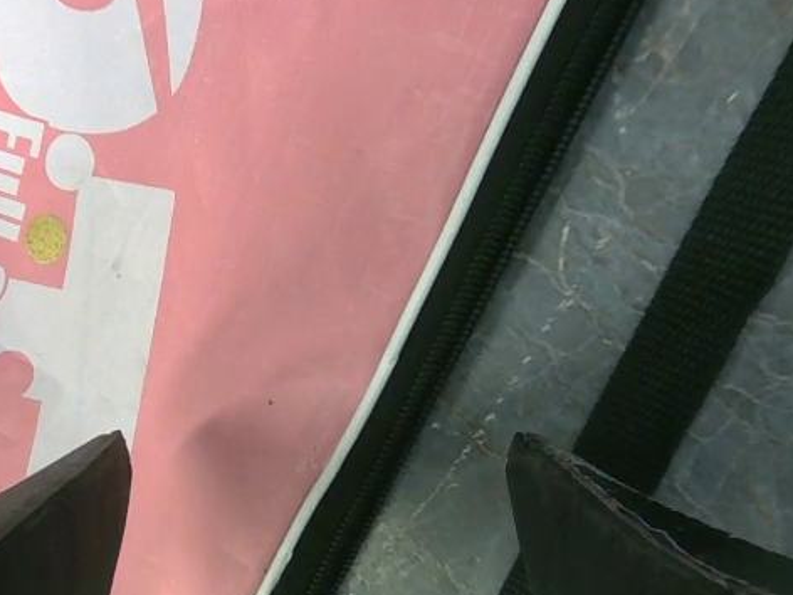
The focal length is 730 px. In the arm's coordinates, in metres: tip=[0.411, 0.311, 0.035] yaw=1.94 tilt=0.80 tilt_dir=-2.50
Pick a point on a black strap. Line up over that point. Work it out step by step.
Black strap: pixel (792, 145)
Spot straight below the gripper: (335, 434)
Error right in the image ~ 0.088 m
Error up in the image ~ 0.059 m
Image right, in the arm's axes = (cos(yaw), sin(yaw)) = (cos(1.94), sin(1.94)) = (-0.361, 0.933)
Image up, in the arm's axes = (-sin(yaw), cos(yaw)) = (-0.933, -0.361)
Move = error right * image right + error up * image up = 0.088 * (-0.361, 0.933) + 0.059 * (-0.933, -0.361) = (-0.087, 0.061) m
Target = tip + move = (0.411, 0.311) + (-0.087, 0.061) = (0.324, 0.372) m
Length of the move = sqrt((-0.087)**2 + 0.061**2) = 0.106 m
Lined up before moving (within 0.02 m)? 0.106 >= 0.02, so no
